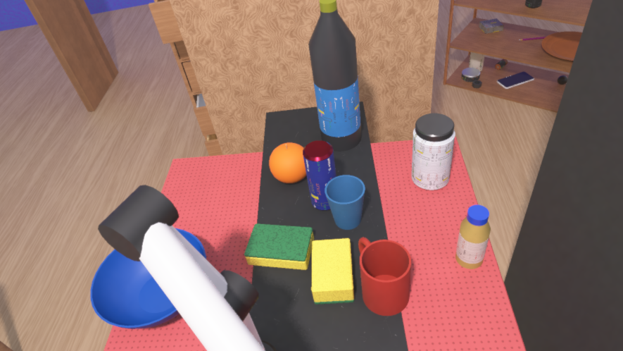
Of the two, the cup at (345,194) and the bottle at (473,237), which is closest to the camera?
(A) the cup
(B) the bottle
B
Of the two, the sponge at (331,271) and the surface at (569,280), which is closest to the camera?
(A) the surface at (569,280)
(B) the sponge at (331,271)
B
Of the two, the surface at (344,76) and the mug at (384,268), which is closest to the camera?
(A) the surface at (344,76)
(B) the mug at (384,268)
B
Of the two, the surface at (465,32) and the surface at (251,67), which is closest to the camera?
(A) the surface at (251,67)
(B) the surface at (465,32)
A
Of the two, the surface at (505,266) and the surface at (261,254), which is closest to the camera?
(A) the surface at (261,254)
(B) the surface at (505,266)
A
